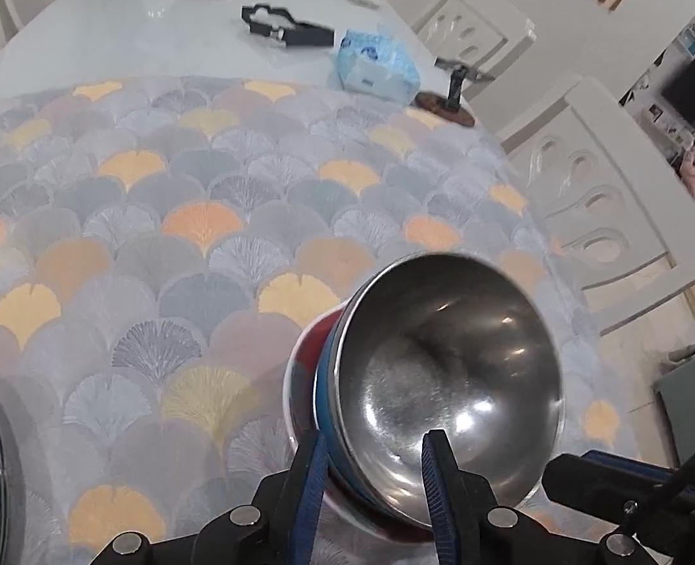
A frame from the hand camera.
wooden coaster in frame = yes
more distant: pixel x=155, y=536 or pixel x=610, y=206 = pixel x=610, y=206
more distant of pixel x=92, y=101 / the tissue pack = tissue pack
